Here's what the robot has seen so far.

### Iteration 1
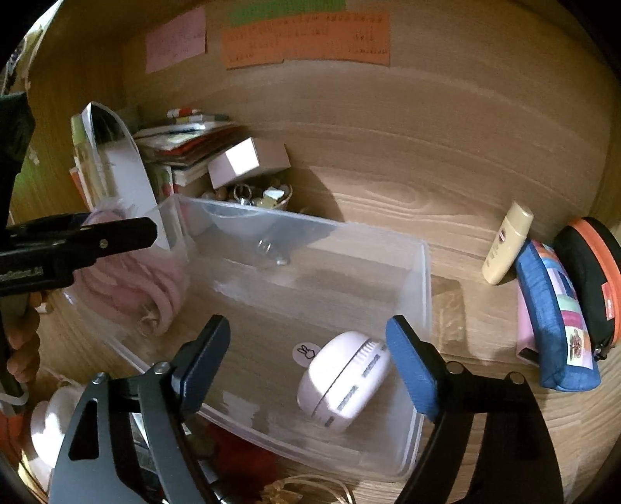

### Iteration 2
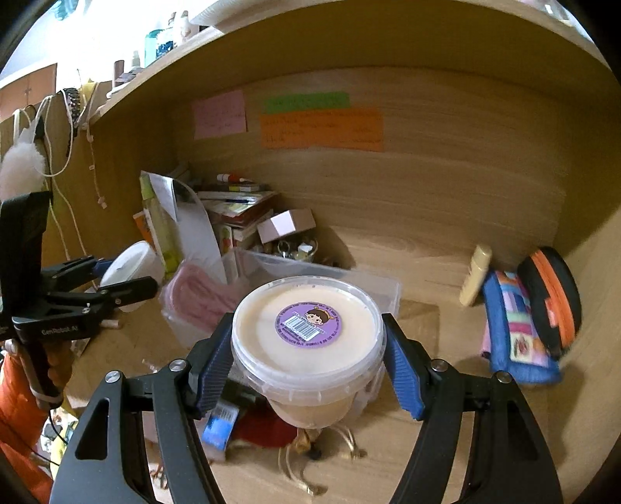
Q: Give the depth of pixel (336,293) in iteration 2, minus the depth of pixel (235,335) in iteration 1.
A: -7.0cm
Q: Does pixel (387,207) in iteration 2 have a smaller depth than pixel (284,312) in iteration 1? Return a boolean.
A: false
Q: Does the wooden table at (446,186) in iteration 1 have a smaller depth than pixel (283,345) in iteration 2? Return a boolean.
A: false
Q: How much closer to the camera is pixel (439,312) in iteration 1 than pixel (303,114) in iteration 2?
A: 12.2cm
